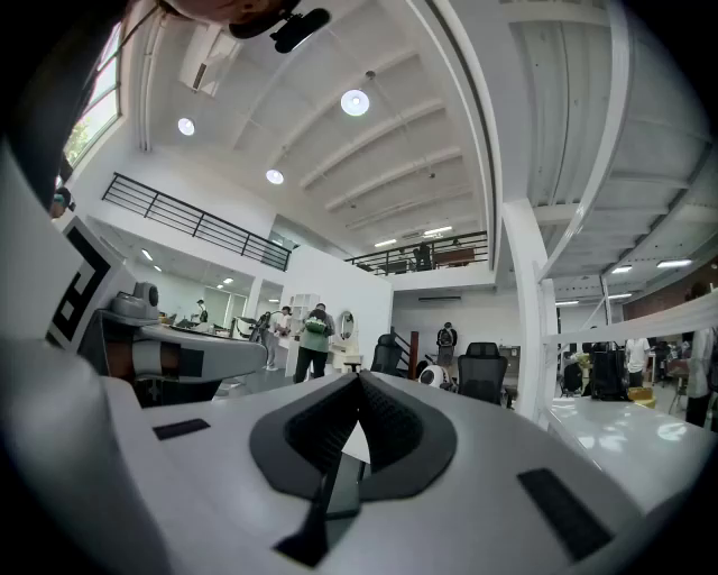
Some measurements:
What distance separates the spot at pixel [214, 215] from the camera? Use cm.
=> Around 376 cm.
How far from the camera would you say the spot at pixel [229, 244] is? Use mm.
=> The depth is 4095 mm.
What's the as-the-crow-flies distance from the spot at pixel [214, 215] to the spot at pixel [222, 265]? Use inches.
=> About 60 in apart.
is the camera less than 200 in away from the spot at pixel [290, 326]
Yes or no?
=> yes
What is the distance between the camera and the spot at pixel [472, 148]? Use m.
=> 2.57 m.
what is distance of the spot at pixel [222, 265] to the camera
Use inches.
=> Looks like 156 in.
